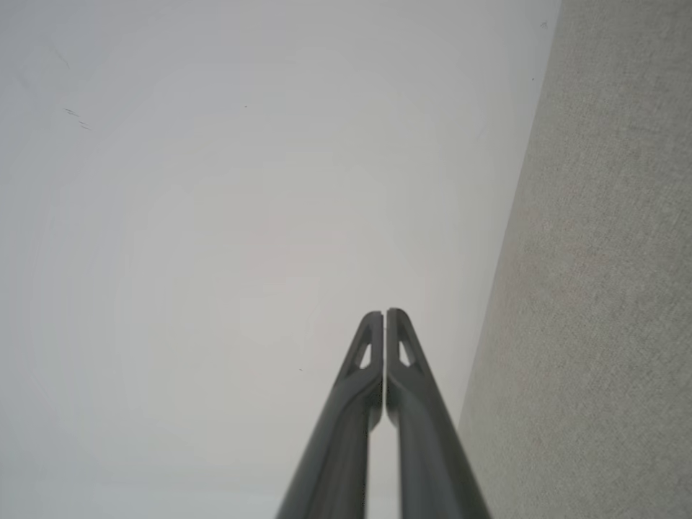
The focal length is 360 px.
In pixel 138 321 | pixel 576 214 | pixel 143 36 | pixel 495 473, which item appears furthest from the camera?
pixel 138 321

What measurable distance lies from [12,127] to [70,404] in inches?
19.51

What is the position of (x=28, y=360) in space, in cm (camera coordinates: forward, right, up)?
(65.3, -56.4, -18.0)

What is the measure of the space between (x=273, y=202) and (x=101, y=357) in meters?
0.43

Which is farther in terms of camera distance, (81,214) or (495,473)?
(81,214)

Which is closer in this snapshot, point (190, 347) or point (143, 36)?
point (143, 36)

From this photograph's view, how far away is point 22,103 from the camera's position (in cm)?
49.3

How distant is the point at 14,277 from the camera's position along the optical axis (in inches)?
23.31

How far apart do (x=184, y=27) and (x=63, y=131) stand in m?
0.23

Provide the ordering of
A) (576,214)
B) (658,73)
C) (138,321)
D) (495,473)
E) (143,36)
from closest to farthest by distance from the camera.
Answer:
1. (658,73)
2. (576,214)
3. (495,473)
4. (143,36)
5. (138,321)

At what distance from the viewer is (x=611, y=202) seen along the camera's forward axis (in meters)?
0.20

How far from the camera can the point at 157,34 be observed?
46.1 cm

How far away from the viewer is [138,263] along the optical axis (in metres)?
0.58

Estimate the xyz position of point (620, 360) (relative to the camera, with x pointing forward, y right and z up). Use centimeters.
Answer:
(18.4, 15.3, -5.7)

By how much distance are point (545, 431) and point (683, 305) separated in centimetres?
16.5

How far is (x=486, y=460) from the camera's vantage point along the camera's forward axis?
1.330 feet

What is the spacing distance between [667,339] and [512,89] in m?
0.42

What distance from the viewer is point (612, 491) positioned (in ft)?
0.61

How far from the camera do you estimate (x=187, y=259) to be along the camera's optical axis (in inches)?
22.73

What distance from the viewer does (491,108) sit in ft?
1.57

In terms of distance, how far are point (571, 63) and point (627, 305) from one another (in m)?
0.20

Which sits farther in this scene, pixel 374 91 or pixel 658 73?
pixel 374 91

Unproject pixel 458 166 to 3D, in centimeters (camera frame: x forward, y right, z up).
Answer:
(50.9, 16.4, 13.7)
